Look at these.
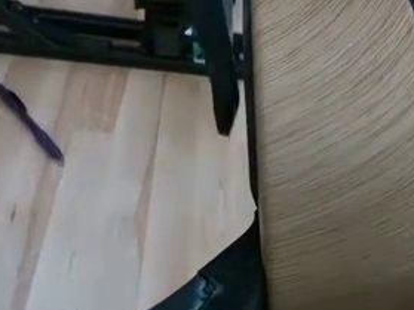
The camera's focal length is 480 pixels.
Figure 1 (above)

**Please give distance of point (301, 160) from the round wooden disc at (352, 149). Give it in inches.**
approx. 0.3 inches

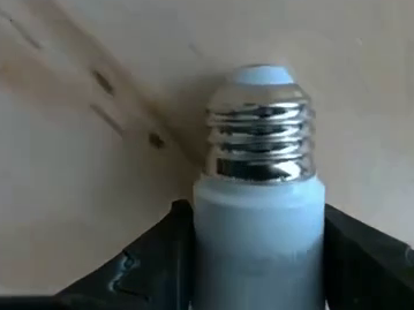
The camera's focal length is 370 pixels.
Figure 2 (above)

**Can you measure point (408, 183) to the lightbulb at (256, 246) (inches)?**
approx. 2.3 inches

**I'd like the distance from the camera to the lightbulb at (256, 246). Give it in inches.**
approx. 3.1 inches

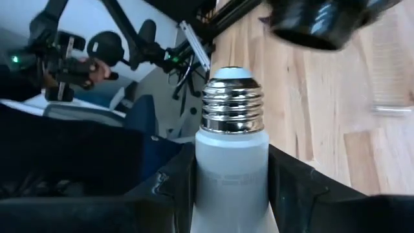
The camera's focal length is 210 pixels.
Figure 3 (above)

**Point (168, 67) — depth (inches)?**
approx. 32.3 inches

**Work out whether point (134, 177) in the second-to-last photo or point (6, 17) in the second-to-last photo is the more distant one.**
point (134, 177) in the second-to-last photo

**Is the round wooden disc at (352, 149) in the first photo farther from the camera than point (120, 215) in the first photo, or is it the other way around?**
point (120, 215) in the first photo

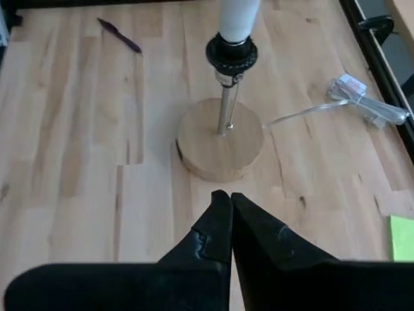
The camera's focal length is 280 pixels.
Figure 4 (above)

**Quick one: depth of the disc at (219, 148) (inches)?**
approx. 17.2 inches

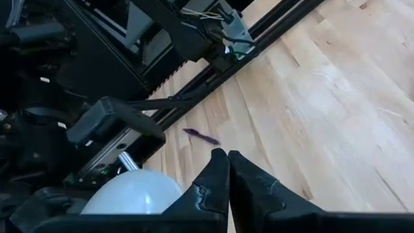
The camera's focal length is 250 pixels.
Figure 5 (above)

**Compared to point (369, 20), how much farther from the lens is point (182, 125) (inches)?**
approx. 9.5 inches

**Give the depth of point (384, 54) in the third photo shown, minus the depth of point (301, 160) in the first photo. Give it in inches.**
7.9 inches

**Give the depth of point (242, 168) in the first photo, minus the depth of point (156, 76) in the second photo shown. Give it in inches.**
17.7 inches

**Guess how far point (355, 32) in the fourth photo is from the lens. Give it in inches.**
approx. 23.2 inches

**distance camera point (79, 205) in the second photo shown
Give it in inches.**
approx. 4.5 inches

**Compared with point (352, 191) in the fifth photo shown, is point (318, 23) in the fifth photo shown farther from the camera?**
yep

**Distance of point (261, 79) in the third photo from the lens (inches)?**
approx. 17.3 inches

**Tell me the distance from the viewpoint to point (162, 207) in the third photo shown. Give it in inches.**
approx. 2.0 inches

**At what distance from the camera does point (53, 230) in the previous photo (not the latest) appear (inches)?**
approx. 15.9 inches

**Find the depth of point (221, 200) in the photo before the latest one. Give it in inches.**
approx. 3.7 inches

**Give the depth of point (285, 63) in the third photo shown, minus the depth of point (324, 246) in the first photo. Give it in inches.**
12.9 inches

